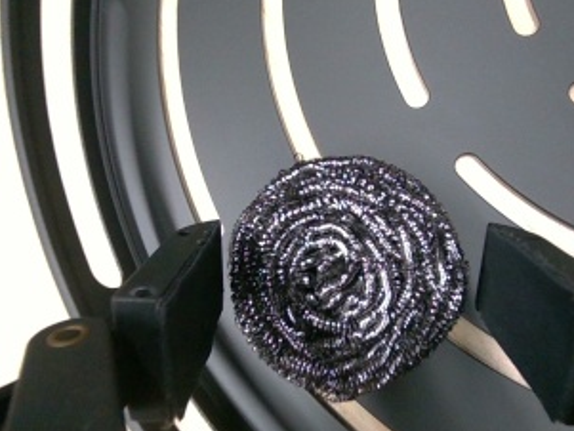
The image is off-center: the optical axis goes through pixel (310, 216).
What would the coordinates of the round steel-wool scourer be in the camera's reference frame (x right, y down, z forward), in mm?
=> 7, 12, 77
